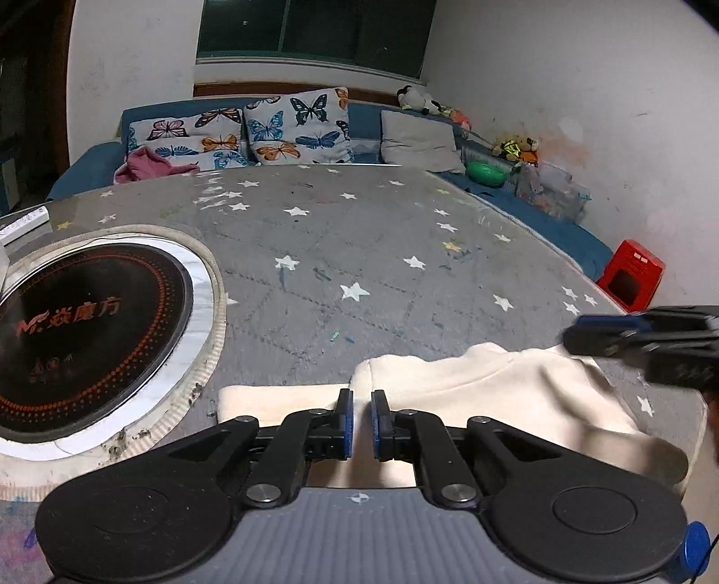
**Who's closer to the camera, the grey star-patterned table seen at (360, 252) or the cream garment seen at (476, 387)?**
The cream garment

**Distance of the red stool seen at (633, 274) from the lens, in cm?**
Roughly 127.1 cm

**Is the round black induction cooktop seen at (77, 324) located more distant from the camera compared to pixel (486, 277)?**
No

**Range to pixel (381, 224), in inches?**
Roughly 15.3 in

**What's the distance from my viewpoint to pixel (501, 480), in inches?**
Roughly 2.6 in

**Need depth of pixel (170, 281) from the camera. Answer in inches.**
Roughly 9.9 in

